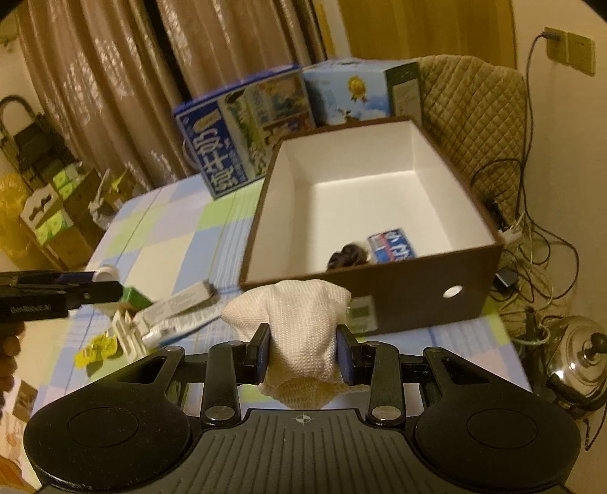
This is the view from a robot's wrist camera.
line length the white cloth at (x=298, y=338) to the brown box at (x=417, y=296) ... 0.174 meters.
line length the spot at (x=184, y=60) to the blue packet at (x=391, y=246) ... 1.507 meters.
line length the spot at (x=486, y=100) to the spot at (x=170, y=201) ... 0.897 meters.
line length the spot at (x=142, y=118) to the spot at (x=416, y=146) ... 1.630 meters.
